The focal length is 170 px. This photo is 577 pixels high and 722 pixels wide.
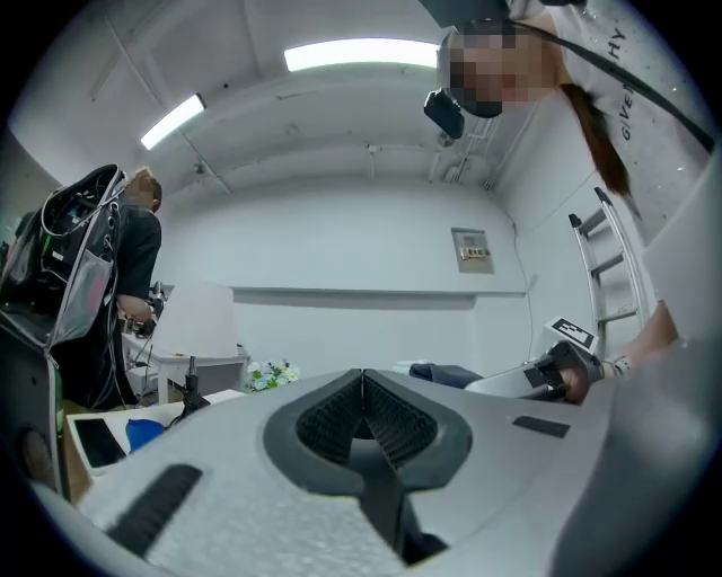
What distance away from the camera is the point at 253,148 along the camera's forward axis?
1769 millimetres

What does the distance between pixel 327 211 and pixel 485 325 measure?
2.226m

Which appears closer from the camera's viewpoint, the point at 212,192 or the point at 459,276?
the point at 459,276

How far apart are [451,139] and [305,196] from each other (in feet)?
6.281

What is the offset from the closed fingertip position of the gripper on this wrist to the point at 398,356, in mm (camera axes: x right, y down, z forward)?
(363, 632, 1476)

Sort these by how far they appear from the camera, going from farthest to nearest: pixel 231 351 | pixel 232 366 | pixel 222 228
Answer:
pixel 222 228
pixel 232 366
pixel 231 351

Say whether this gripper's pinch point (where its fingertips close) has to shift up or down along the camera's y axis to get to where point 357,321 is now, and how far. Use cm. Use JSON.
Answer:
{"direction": "down", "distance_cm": 30.1}

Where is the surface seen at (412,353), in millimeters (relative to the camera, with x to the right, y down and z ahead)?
(505, 654, 1582)

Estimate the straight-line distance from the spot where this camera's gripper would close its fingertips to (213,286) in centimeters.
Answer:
42.4

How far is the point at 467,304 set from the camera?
165.7cm

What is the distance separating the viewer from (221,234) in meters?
2.055

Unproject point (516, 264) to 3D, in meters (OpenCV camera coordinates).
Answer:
(1.872, -0.278, 1.634)

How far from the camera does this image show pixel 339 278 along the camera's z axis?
172.1 cm

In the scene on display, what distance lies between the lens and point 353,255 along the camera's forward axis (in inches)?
70.34

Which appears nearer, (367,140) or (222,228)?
(367,140)

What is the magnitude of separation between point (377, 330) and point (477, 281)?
119.5 centimetres

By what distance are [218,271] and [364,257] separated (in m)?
1.949

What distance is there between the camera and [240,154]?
1816 mm

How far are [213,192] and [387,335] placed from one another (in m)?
3.629

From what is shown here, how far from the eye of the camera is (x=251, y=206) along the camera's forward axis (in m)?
2.161

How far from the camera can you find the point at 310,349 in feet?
5.473

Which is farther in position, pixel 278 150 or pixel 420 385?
pixel 278 150

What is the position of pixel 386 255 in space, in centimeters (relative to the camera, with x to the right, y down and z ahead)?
(26.6, -33.7, 176.0)

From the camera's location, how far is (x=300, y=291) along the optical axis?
1773 mm

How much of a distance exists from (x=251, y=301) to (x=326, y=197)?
64.26 inches

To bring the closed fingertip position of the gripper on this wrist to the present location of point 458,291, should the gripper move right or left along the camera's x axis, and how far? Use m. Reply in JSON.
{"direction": "right", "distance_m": 0.983}

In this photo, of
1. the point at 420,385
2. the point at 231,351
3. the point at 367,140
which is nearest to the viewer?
the point at 420,385
